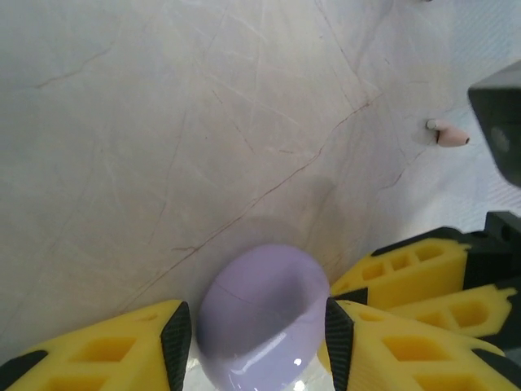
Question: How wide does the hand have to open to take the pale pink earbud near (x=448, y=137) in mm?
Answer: 13

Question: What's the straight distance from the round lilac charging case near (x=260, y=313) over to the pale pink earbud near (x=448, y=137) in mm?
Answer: 166

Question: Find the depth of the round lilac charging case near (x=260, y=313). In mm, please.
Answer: 92

